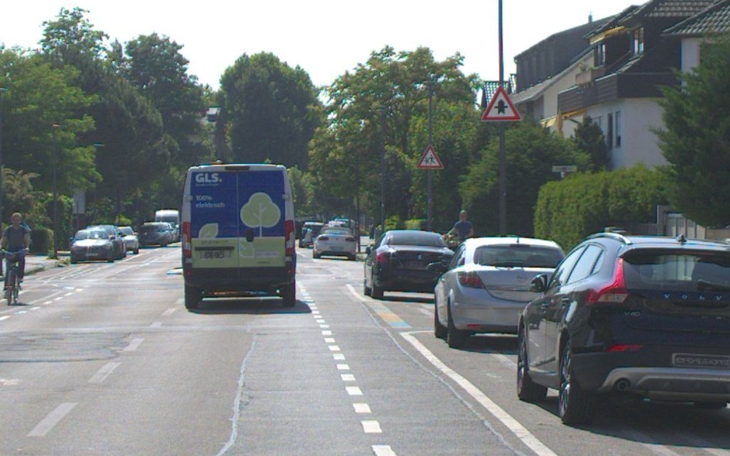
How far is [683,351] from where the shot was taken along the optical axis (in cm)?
1770

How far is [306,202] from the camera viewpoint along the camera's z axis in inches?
1692

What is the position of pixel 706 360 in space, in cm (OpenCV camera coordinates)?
(252, 97, 1796)

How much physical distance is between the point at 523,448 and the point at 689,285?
202 cm

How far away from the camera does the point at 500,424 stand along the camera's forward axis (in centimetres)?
1855

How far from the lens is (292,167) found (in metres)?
43.0

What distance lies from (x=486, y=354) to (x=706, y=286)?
10.8 meters

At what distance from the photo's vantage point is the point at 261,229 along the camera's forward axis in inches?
1687

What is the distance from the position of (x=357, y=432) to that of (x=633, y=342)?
7.04 ft

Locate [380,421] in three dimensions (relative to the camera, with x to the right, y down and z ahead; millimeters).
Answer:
(121, 1472, 18635)

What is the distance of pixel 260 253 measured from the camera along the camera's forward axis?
42.8 meters

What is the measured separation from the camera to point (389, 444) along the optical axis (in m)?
16.8

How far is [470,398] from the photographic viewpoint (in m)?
21.3

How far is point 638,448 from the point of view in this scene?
1762cm

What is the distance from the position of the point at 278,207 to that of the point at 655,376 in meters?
25.4

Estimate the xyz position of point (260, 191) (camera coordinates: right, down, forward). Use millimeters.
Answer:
(-1837, -642, 42976)
